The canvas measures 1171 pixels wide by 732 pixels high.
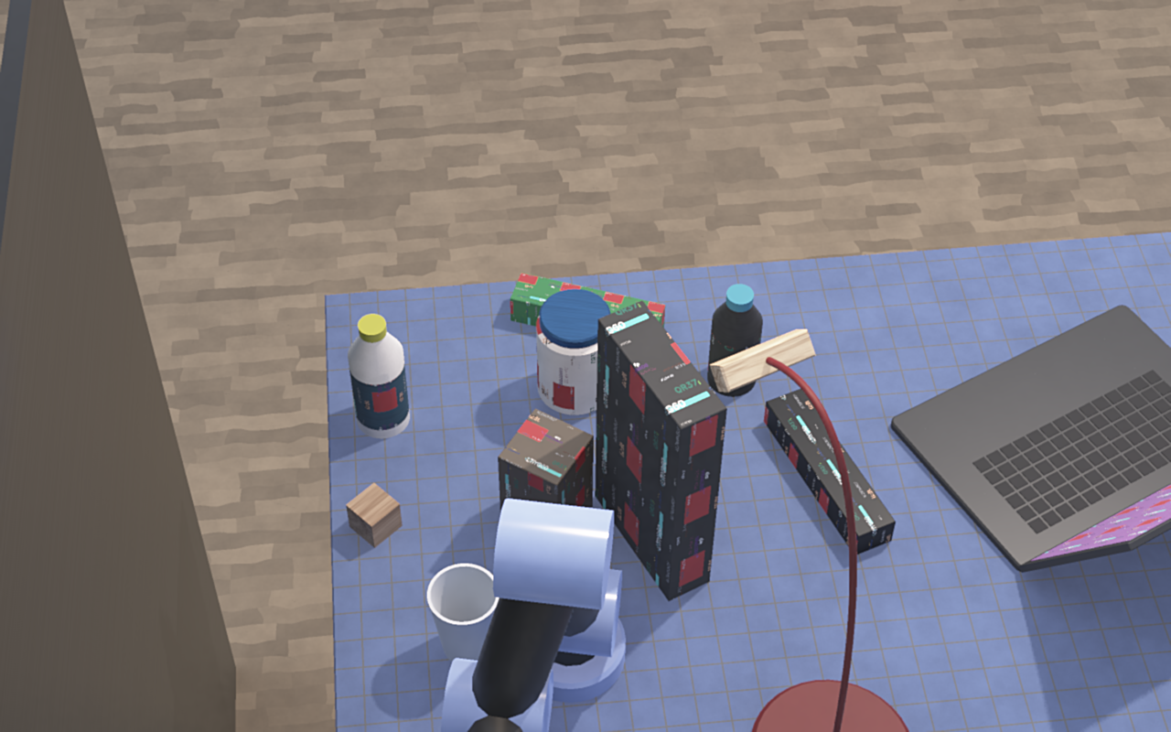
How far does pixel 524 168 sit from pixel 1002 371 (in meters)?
1.59

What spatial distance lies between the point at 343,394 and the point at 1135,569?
897mm

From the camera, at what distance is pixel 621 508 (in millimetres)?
2023

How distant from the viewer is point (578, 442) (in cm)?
197.6

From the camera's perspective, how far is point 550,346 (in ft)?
6.83

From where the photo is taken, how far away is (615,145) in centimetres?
366.4

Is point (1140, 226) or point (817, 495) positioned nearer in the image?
point (817, 495)

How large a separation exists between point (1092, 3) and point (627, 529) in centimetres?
235.0

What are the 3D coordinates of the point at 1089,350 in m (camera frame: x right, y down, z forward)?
(0.586, -0.018, 2.214)

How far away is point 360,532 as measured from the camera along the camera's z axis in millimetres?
2048

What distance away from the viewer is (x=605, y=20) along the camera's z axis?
12.794 ft

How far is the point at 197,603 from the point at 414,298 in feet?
1.89

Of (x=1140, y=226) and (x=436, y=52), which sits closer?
(x=1140, y=226)

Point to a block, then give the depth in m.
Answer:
(374, 515), 2.023 m

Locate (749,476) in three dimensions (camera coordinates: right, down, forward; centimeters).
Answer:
(18.2, 12.2, 211.0)

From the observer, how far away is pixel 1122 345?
87.40 inches

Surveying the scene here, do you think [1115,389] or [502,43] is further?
[502,43]

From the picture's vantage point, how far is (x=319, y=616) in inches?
117.21

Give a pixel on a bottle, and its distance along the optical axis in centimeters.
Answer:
[734,331], 210.2 centimeters
